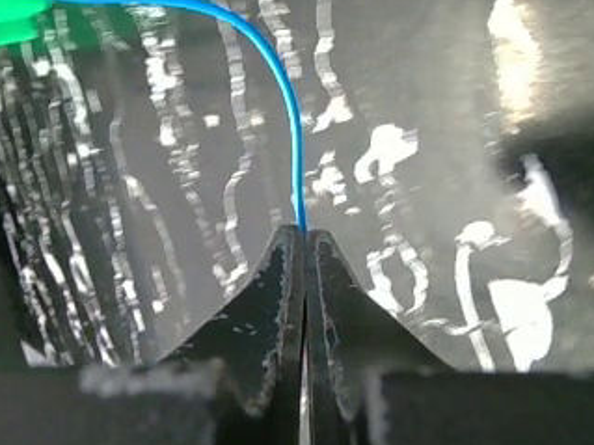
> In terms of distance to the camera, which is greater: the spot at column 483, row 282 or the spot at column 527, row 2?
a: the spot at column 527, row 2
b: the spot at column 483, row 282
b
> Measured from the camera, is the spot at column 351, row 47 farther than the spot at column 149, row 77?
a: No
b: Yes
a
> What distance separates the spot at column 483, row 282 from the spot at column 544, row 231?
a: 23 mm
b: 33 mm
a
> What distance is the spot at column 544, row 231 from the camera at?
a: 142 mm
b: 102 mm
a
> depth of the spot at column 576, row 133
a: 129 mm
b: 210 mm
a
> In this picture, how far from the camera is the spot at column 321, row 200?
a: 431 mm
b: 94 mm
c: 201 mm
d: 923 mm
c
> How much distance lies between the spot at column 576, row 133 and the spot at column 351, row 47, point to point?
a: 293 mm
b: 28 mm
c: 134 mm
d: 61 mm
d
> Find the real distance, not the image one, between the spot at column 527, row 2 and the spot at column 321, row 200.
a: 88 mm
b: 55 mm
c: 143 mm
a
